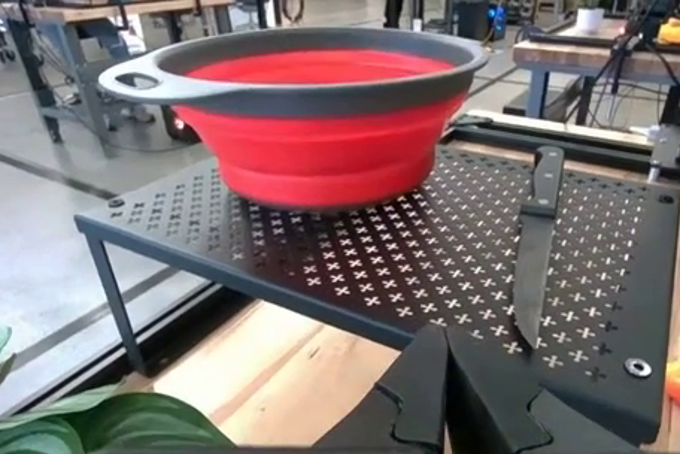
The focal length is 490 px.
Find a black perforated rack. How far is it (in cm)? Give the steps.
Location: (364, 256)
Edges: (78, 228), (670, 313)
Apparent size = √((670 - 78)² + (313 - 228)²) = 598 px
True size ≈ 32.1 cm
Depth = focal length · true size / apparent size = 490 · 32.1 / 598 = 26.3 cm
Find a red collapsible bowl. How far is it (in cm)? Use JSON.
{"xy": [297, 97], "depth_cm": 21.0}
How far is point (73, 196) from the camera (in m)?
2.638
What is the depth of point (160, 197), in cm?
30.4
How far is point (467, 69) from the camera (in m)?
0.243
